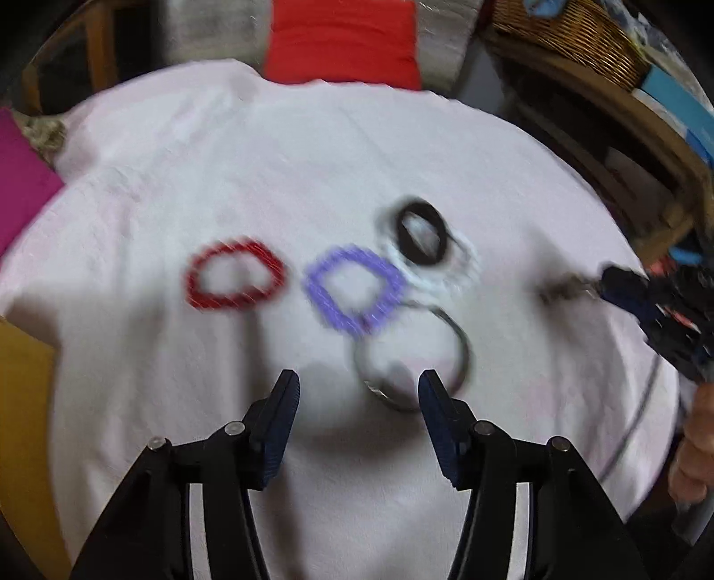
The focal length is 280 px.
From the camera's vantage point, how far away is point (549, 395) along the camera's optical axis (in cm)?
13.7

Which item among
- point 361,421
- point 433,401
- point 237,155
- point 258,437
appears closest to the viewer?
point 258,437

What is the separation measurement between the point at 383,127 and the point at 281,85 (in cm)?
28.4

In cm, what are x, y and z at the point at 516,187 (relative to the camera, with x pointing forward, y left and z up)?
(26.2, -19.0, 14.1)

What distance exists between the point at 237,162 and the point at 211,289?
0.14 m

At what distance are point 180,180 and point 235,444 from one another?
0.774ft

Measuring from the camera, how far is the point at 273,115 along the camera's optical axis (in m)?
0.29

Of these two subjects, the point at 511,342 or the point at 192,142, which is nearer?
the point at 511,342

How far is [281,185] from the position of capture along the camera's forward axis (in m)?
0.19

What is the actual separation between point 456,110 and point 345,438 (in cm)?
56.4

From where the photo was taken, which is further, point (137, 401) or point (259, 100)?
point (259, 100)

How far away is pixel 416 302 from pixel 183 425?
0.14m

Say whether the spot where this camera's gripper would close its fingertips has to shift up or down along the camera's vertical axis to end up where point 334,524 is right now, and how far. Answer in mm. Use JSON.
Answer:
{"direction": "down", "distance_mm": 64}

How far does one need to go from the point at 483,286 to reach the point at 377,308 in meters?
0.08

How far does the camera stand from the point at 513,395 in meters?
0.14

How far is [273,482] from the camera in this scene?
0.333 ft

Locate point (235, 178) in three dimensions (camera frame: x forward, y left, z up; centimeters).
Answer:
(19.6, 10.1, 10.7)

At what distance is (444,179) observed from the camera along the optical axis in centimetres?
22.9

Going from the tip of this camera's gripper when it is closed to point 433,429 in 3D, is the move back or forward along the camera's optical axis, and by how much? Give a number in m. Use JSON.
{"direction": "back", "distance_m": 0.038}

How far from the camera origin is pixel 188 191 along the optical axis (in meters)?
0.18

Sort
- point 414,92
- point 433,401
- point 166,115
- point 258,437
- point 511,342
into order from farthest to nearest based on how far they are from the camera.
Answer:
point 414,92 → point 166,115 → point 511,342 → point 433,401 → point 258,437

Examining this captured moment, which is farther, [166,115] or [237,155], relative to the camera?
[166,115]

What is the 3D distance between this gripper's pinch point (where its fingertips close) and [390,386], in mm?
18

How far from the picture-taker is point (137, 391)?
10.9cm

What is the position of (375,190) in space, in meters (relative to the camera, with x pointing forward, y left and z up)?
(0.201, -0.015, 0.090)

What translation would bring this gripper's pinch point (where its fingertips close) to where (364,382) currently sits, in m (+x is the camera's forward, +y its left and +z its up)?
(0.001, -0.004, -0.003)

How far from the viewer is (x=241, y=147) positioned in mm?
228
